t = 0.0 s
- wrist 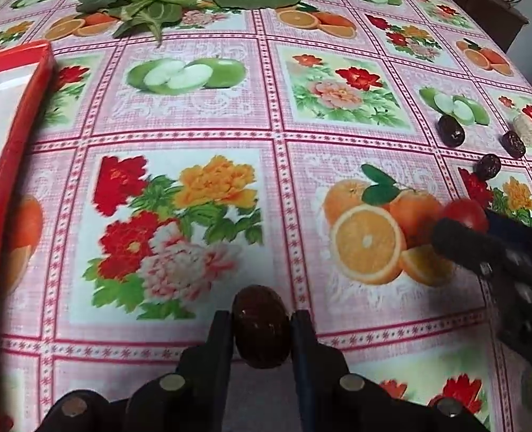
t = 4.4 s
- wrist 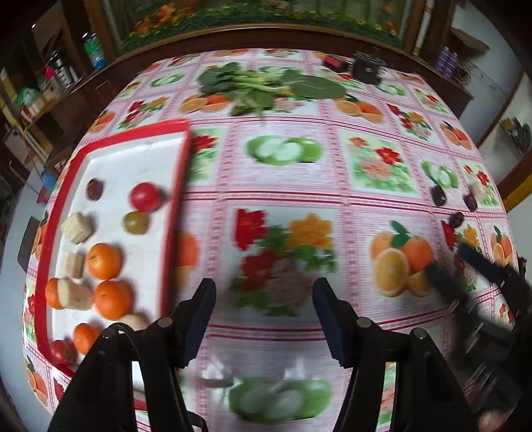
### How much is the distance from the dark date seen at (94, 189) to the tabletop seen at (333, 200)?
Approx. 277 millimetres.

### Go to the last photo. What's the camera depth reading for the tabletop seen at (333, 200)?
Approx. 189 millimetres.

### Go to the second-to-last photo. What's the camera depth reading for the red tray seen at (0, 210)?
Approx. 126 millimetres.

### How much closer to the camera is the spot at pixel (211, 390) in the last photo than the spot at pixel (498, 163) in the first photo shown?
80 millimetres.

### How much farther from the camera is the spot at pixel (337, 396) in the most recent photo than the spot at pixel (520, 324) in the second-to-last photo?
48 millimetres.

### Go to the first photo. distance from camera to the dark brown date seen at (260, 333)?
Approx. 108 millimetres.

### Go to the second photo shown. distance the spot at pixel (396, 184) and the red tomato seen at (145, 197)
Approx. 269 millimetres.

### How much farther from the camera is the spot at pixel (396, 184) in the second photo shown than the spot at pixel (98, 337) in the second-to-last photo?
74 millimetres.

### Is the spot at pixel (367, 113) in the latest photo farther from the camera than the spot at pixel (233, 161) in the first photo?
Yes.

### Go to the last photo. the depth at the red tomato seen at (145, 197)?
Approx. 166 millimetres.

